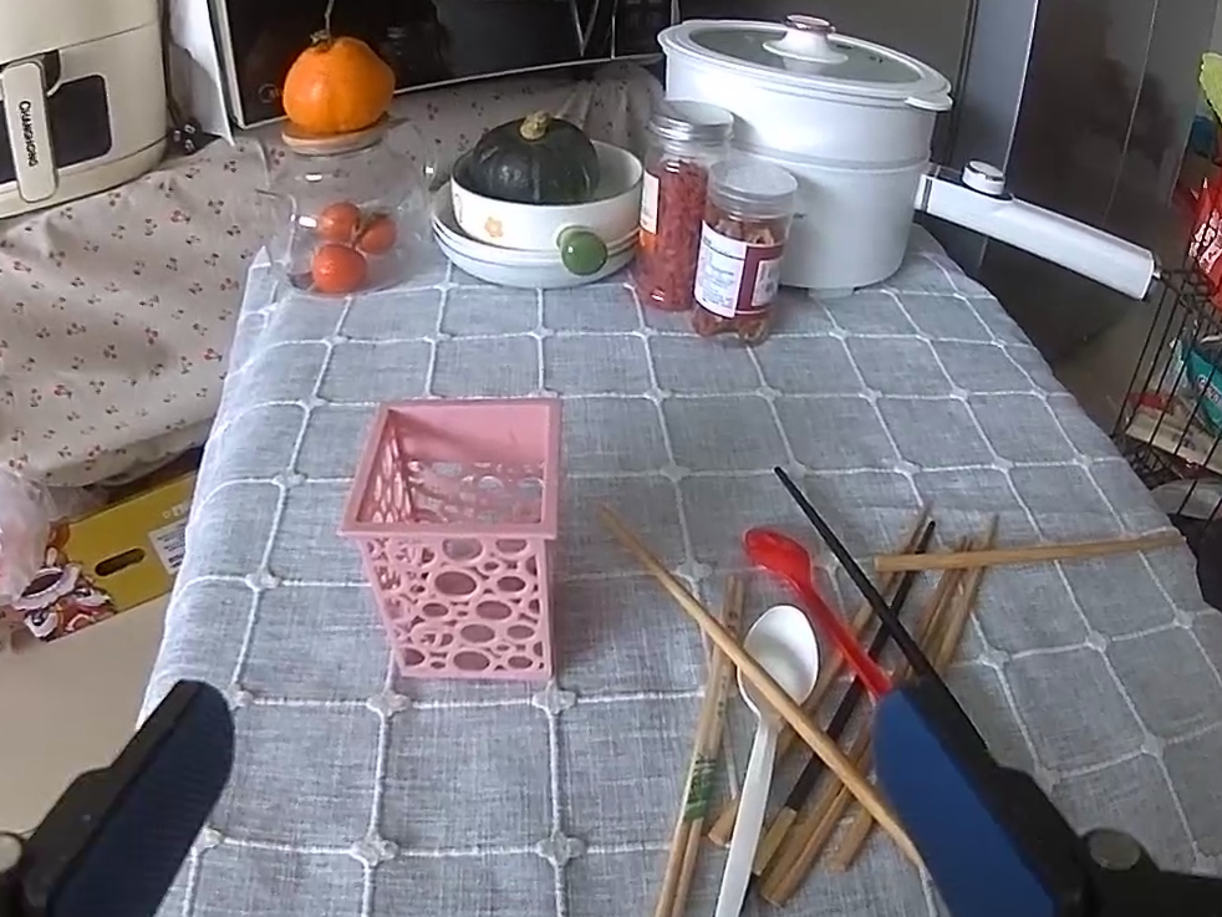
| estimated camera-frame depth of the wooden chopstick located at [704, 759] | 288 mm |
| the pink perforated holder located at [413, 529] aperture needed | 73 mm |
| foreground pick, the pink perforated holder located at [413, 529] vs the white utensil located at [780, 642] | the pink perforated holder |
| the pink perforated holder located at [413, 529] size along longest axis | 117 mm |
